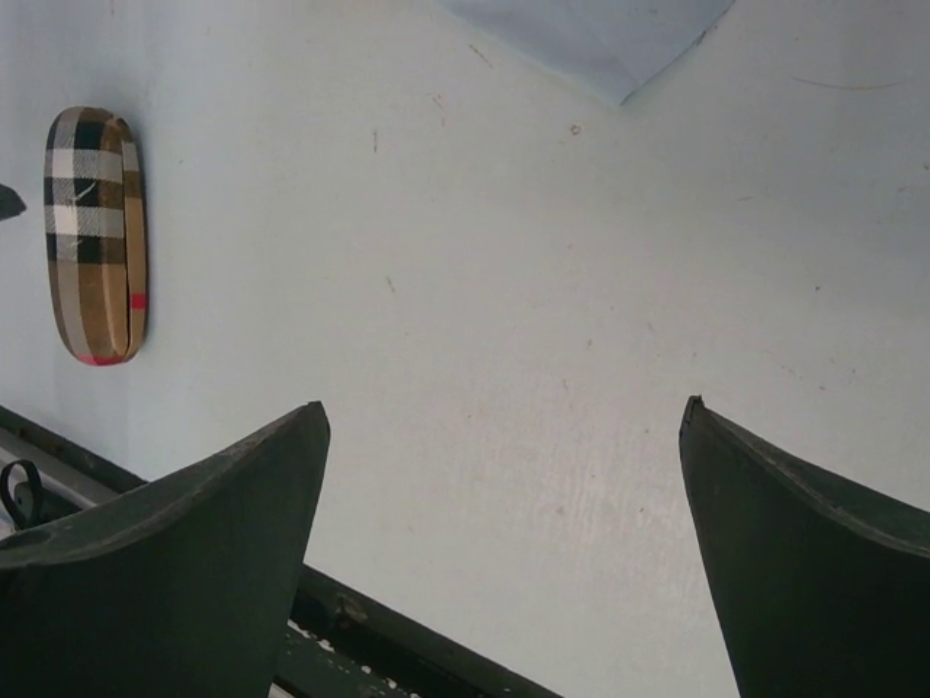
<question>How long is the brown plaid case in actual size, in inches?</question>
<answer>6</answer>
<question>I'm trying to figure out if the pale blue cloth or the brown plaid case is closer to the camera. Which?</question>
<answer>pale blue cloth</answer>
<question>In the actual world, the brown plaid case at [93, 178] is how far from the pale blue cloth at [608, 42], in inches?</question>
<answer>12</answer>
